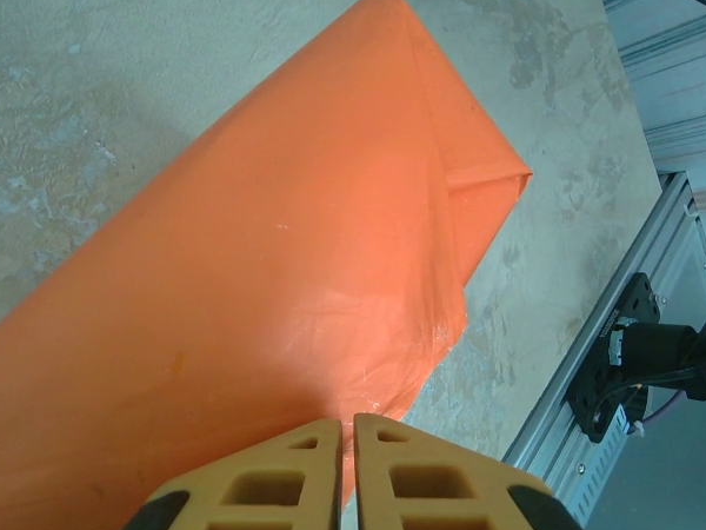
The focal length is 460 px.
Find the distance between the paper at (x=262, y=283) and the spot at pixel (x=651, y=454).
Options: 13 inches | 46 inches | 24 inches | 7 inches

24 inches

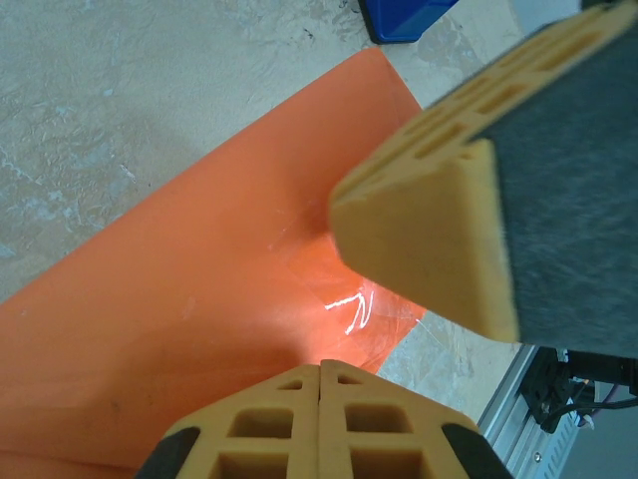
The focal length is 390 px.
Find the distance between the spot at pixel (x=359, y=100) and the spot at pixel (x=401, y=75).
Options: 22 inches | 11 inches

11 inches

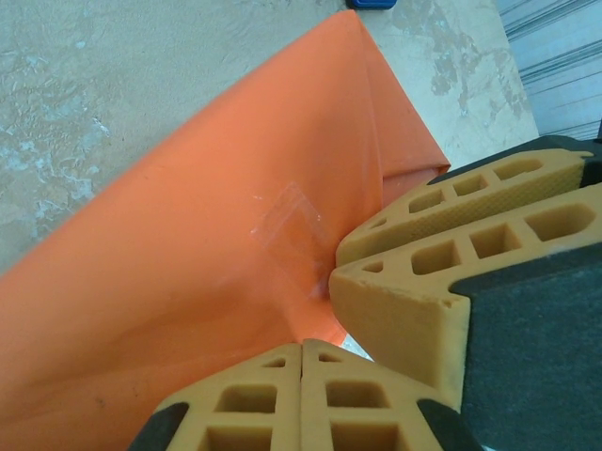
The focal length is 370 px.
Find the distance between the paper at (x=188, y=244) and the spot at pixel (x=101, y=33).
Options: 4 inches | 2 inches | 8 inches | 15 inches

8 inches

